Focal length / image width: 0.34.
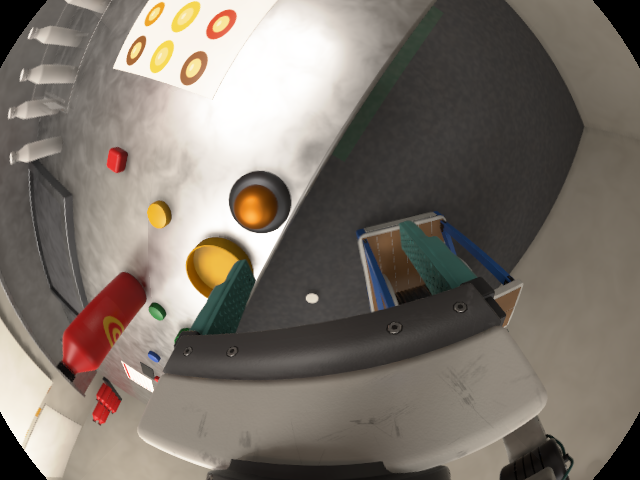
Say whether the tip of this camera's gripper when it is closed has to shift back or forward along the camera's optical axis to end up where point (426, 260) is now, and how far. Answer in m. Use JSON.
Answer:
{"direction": "back", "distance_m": 0.050}

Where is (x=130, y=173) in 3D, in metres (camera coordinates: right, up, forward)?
(-0.427, 0.150, 0.346)

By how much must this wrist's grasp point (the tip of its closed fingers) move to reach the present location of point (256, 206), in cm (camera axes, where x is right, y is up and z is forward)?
(-10.1, 6.2, 17.6)

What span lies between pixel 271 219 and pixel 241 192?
6.6 cm

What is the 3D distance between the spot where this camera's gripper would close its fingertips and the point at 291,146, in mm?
260

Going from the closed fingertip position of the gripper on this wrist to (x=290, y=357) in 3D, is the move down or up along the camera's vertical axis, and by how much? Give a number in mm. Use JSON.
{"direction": "down", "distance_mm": 23}

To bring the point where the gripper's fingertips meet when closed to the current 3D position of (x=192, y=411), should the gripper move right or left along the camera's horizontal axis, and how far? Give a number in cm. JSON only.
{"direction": "left", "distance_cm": 3.7}

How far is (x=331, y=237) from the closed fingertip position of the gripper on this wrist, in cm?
121.7

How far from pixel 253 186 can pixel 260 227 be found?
6.8 centimetres

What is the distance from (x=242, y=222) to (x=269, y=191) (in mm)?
68

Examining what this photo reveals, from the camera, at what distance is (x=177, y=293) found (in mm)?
487

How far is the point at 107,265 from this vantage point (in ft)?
1.49

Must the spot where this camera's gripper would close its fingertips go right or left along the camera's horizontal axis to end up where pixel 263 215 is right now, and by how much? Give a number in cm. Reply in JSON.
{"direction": "left", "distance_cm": 9.1}

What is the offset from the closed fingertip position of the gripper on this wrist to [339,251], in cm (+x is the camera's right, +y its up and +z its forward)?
(12.4, -6.5, 125.9)

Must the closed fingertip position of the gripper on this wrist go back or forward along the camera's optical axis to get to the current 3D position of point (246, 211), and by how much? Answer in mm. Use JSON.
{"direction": "forward", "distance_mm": 179}

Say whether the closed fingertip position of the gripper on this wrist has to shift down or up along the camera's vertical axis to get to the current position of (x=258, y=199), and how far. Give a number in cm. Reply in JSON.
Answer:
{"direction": "up", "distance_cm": 7.2}

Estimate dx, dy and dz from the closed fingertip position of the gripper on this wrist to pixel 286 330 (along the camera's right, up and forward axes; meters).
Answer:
(-0.013, -0.019, -0.088)

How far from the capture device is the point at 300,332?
6.3 centimetres

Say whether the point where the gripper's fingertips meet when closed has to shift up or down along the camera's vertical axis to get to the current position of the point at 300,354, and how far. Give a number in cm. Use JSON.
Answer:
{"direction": "down", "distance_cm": 2.2}

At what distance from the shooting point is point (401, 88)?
3.176ft
